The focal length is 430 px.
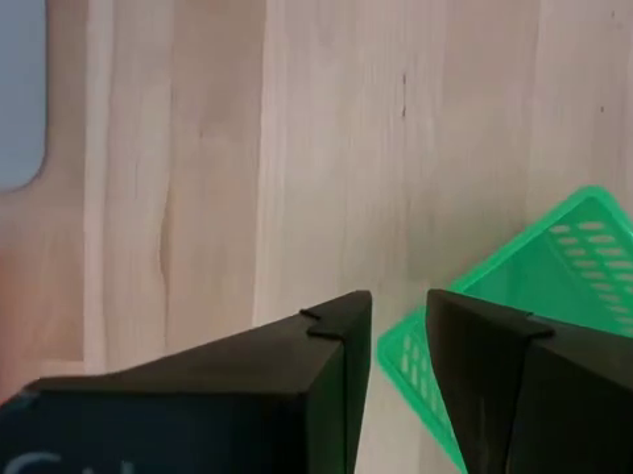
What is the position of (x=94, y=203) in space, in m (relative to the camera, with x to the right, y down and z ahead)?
(-0.120, -0.018, 0.245)

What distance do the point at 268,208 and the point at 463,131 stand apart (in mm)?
109

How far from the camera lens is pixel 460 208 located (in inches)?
8.40

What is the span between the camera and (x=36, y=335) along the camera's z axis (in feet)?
0.820

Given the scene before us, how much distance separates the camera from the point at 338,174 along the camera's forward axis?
0.224 m

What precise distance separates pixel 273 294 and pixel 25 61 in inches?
6.41

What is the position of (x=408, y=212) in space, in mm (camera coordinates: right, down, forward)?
(48, -13, 218)

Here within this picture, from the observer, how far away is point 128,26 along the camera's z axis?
243 mm

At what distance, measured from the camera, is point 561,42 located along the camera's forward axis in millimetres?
206

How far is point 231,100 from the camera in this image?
0.766 ft

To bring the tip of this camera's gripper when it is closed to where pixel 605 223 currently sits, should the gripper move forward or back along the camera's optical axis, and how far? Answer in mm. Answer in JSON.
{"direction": "forward", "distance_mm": 52}

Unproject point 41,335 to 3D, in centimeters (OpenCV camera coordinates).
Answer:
(-15.1, 5.4, 24.9)

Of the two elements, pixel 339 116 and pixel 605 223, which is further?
pixel 339 116

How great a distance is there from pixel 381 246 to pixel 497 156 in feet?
0.248

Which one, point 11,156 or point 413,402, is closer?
point 413,402

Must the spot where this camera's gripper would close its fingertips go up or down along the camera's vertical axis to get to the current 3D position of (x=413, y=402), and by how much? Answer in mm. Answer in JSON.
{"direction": "down", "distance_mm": 46}

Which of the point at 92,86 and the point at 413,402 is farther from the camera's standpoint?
the point at 92,86

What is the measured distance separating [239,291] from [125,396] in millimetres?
198

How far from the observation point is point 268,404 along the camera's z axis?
0.115ft

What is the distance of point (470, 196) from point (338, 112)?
0.267 ft

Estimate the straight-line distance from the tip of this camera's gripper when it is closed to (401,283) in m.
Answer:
0.113

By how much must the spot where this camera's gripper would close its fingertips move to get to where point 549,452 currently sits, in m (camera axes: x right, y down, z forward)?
(0.007, 0.006, -0.059)

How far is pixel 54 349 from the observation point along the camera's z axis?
0.248 metres

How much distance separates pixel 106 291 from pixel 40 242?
4.7 cm

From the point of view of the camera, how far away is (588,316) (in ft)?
0.666
